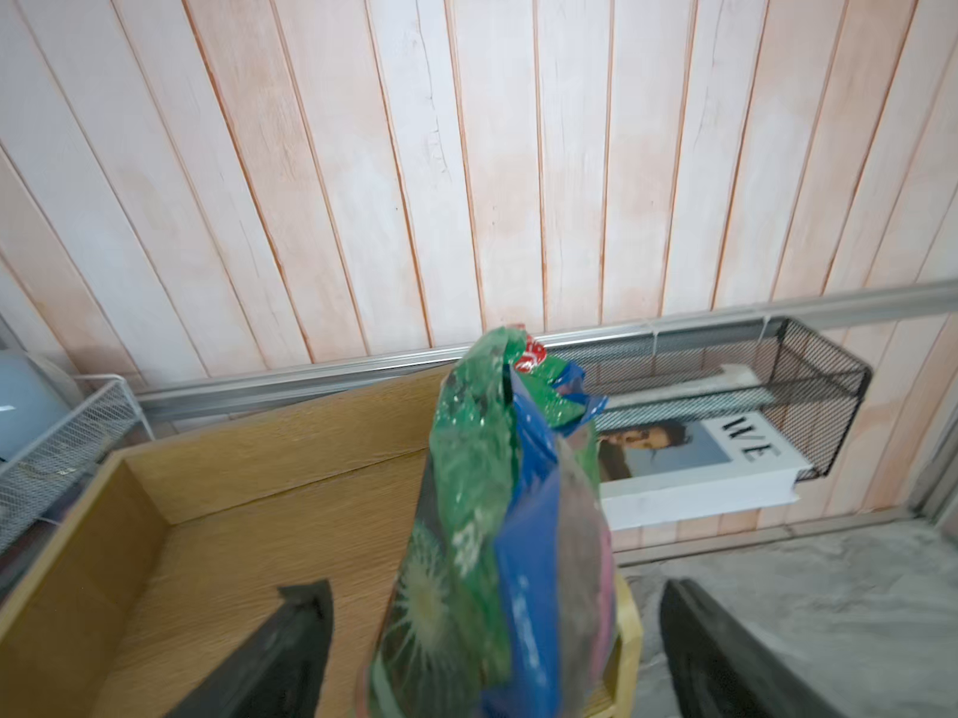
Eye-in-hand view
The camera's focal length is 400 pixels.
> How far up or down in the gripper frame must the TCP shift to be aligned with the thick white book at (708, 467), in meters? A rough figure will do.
You'd move 0.17 m down.
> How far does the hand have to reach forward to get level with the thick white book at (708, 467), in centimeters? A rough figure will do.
The thick white book at (708, 467): 24 cm.
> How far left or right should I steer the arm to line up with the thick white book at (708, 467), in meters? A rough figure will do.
0.20 m to the right.
